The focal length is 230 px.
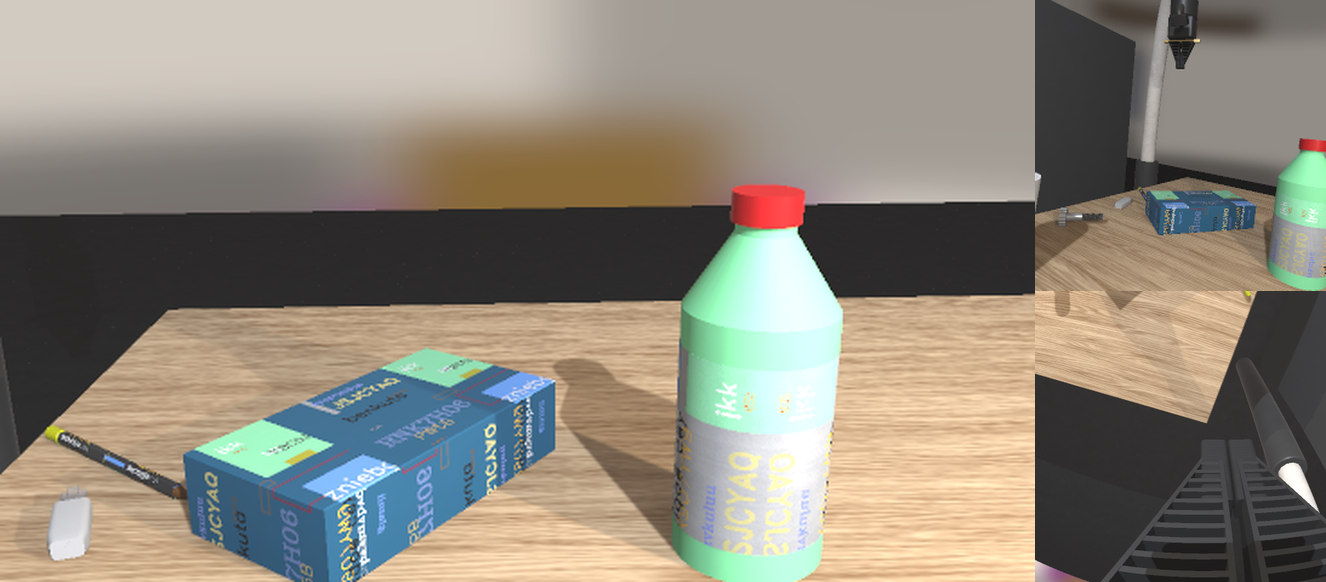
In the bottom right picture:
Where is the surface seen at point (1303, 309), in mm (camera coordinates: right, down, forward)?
(473, -496, 730)

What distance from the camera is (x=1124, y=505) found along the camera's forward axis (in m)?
1.912

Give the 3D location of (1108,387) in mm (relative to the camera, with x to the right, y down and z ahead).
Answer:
(-144, -95, 441)

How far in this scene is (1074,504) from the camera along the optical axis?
202.3 centimetres

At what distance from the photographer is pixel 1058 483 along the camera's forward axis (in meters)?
1.873

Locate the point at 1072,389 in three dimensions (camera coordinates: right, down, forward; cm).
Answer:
(-67.7, -28.1, 133.9)

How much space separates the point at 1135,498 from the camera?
6.008 feet

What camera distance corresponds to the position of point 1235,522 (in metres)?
1.902

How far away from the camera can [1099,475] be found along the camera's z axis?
5.690ft

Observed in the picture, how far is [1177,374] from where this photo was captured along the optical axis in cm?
41.2

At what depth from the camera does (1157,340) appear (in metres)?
0.380

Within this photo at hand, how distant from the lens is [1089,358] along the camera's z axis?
1.345 feet
